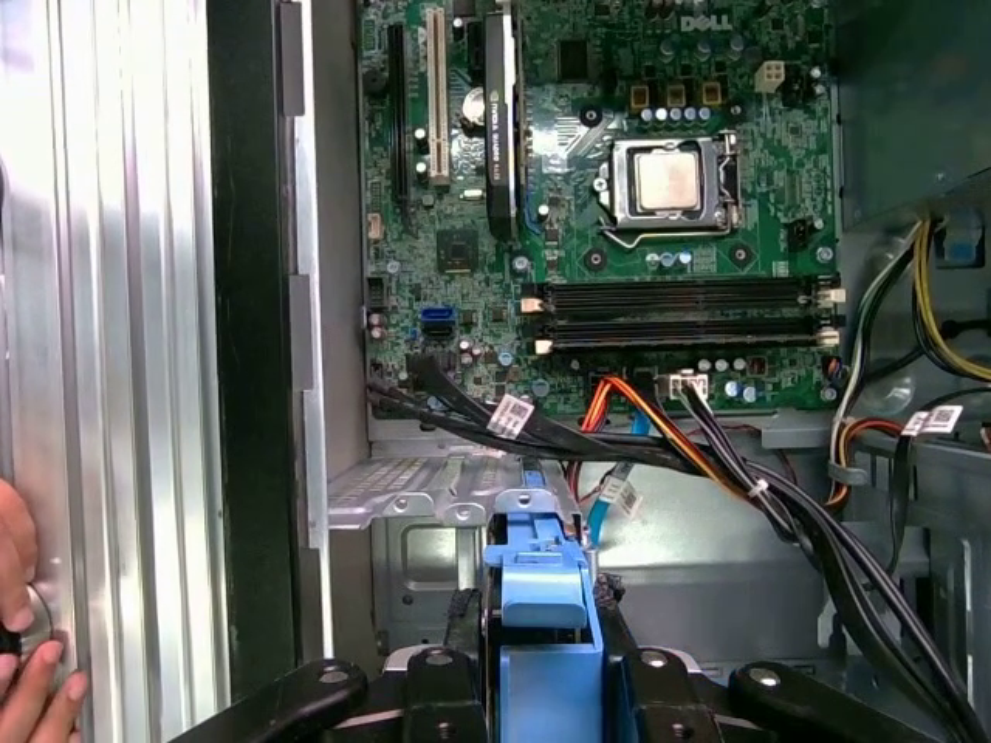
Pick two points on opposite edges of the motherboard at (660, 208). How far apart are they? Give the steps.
True size ≈ 24.3 cm
Opposite edges: (364, 208), (833, 208)
Apparent size = 833 - 364 = 469 px
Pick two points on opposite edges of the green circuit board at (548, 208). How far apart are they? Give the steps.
True size ≈ 24.1 cm
Opposite edges: (366, 208), (832, 208)
Apparent size = 832 - 366 = 466 px
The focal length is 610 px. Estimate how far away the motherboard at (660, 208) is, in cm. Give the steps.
Depth = focal length × true size / apparent size = 610 × 24.3 / 469 = 31.6 cm
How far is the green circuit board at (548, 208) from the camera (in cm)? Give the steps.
Depth = focal length × true size / apparent size = 610 × 24.1 / 466 = 31.5 cm
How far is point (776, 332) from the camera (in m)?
0.307
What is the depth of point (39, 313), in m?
0.342
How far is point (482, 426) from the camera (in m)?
0.258
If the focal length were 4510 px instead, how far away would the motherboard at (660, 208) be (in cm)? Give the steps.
Depth = focal length × true size / apparent size = 4510 × 24.3 / 469 = 233.7 cm
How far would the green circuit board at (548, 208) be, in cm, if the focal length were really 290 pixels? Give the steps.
Depth = focal length × true size / apparent size = 290 × 24.1 / 466 = 15.0 cm
